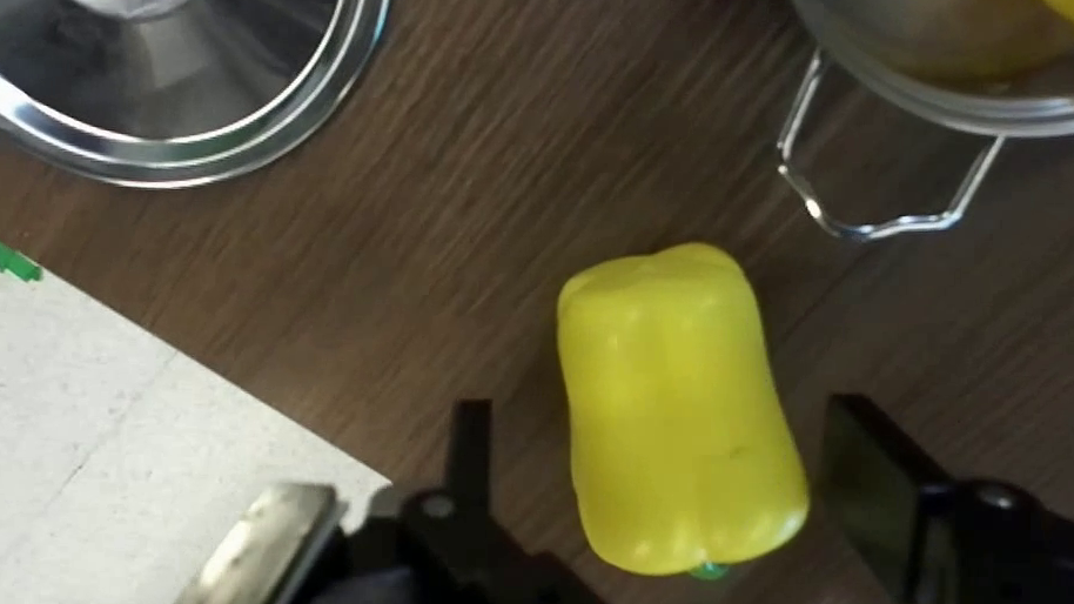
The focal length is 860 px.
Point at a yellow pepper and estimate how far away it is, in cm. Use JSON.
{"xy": [680, 415], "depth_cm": 16.8}
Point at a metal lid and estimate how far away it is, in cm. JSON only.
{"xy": [147, 152], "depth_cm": 17.7}
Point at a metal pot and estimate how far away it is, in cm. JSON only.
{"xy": [933, 106], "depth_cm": 14.6}
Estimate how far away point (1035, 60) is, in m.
0.16
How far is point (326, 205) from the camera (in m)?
0.19
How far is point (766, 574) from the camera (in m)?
0.23
